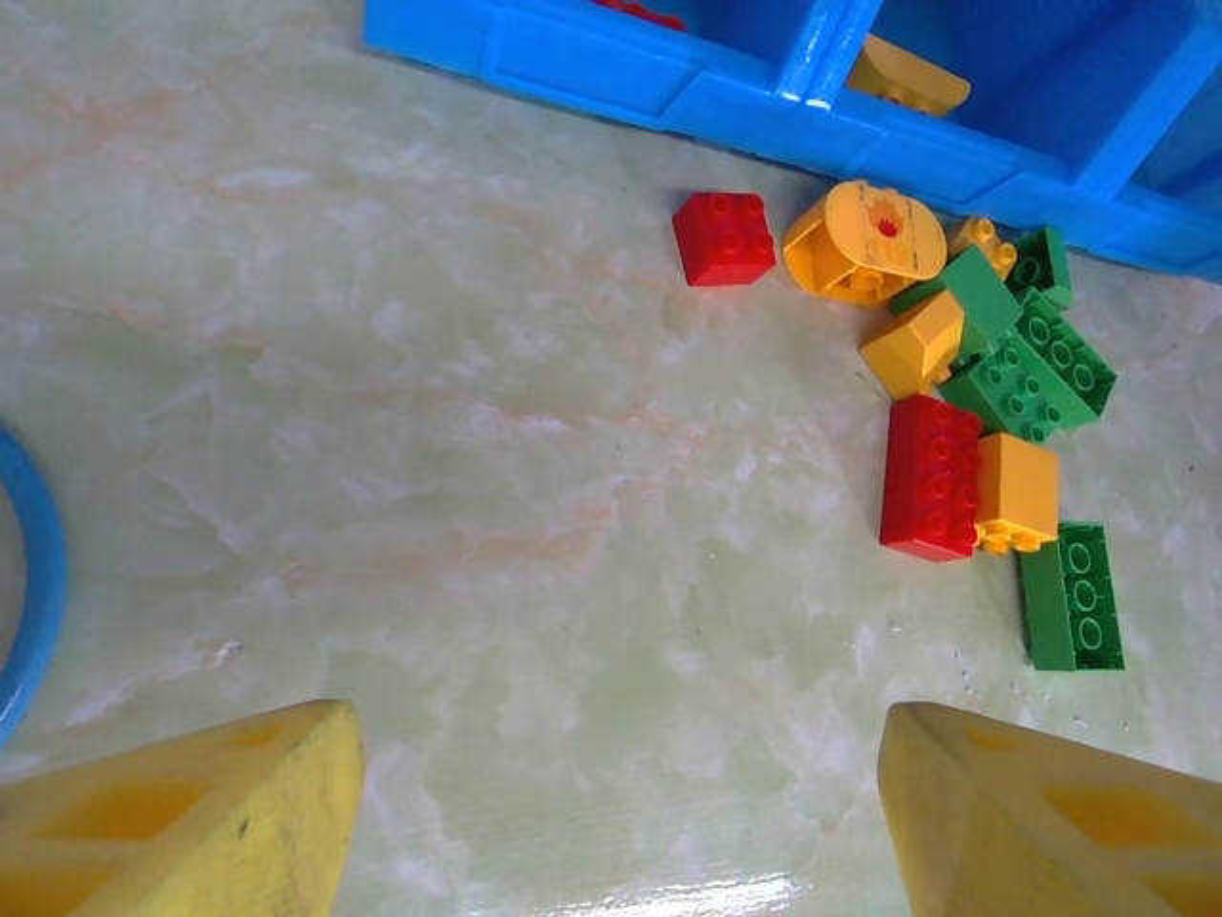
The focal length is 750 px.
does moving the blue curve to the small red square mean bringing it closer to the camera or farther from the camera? Farther.
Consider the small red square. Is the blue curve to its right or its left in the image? Left.
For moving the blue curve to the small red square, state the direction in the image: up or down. Up.
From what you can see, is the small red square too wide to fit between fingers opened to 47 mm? Nope.
